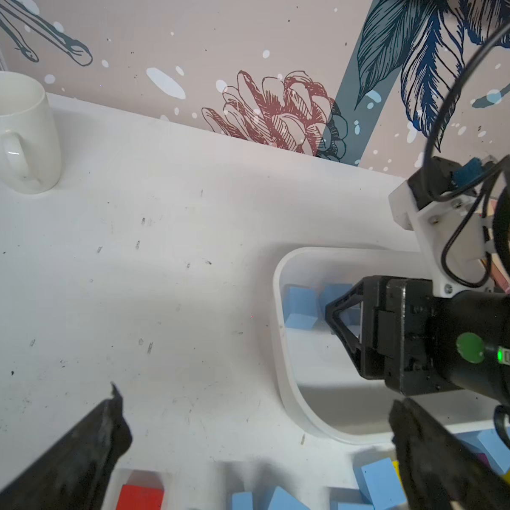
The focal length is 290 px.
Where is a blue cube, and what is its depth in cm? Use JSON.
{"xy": [300, 312], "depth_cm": 28.9}
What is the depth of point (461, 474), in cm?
6.5
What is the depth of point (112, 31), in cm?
42.2
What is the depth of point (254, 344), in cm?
29.3
